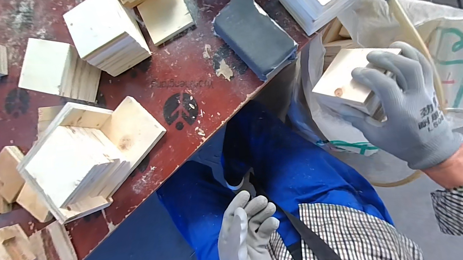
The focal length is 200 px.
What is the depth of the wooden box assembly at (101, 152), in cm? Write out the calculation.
Opposite edges: (134, 98), (48, 210)
Actual size ≈ 25.1 cm
Apparent size = √((134 - 48)² + (210 - 98)²) = 141 px
Distance = focal length · actual size / apparent size = 200 · 25.1 / 141 = 35.6 cm
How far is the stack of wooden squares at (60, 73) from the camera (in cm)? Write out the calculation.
Opposite edges: (23, 61), (100, 77)
Actual size ≈ 15.3 cm
Apparent size = √((100 - 23)² + (77 - 61)²) = 79 px
Distance = focal length · actual size / apparent size = 200 · 15.3 / 79 = 38.7 cm
